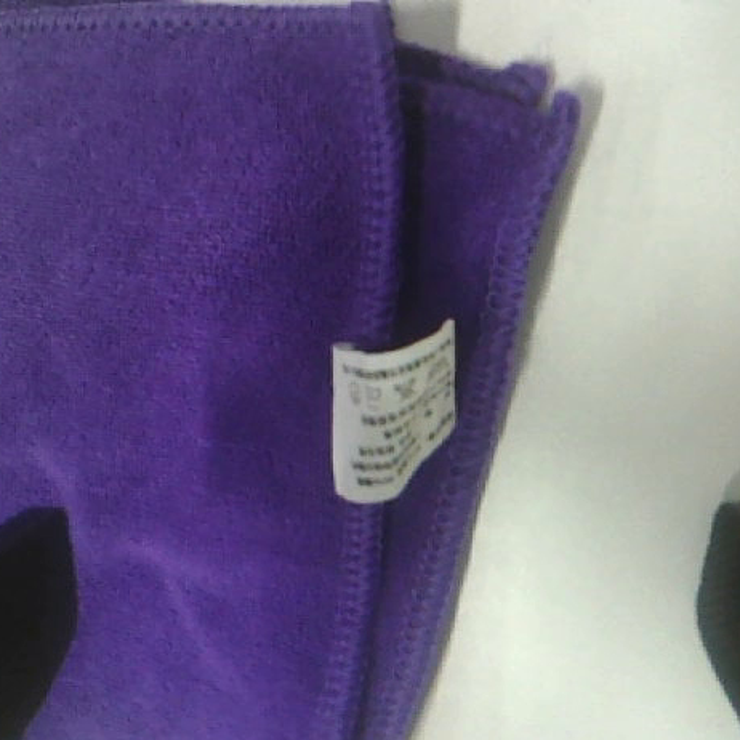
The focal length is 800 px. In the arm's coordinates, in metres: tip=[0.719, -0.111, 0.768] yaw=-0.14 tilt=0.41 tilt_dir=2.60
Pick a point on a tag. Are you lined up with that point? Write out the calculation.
Tag: at (394, 414)
Spot straight below the gripper: (441, 498)
Gap right in the image ≈ -0.003 m
Gap up in the image ≈ 0.021 m
Image right, in the arm's axes = (cos(yaw), sin(yaw)) = (cos(-0.14), sin(-0.14)) = (0.990, -0.140)
Image up, in the arm's axes = (-sin(yaw), cos(yaw)) = (0.140, 0.990)
Move = gap right × image right + gap up × image up = -0.003 × (0.990, -0.140) + 0.021 × (0.140, 0.990) = (0.000, 0.021) m
Target = tip + move = (0.719, -0.111) + (0.000, 0.021) = (0.719, -0.090) m
Distance to move = √(0.000² + 0.021²) = 0.021 m
Lined up (within 0.02 m)? 0.021 ≥ 0.02, so no
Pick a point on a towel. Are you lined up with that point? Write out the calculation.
Towel: at (128, 367)
Spot straight below the gripper: (441, 498)
Gap right in the image ≈ -0.065 m
Gap up in the image ≈ 0.019 m
Image right, in the arm's axes = (cos(yaw), sin(yaw)) = (cos(-0.14), sin(-0.14)) = (0.990, -0.140)
Image up, in the arm's axes = (-sin(yaw), cos(yaw)) = (0.140, 0.990)
Move = gap right × image right + gap up × image up = -0.065 × (0.990, -0.140) + 0.019 × (0.140, 0.990) = (-0.062, 0.028) m
Target = tip + move = (0.719, -0.111) + (-0.062, 0.028) = (0.657, -0.083) m
Distance to move = √((-0.062)² + 0.028²) = 0.068 m
Lined up (within 0.02 m)? 0.068 ≥ 0.02, so no
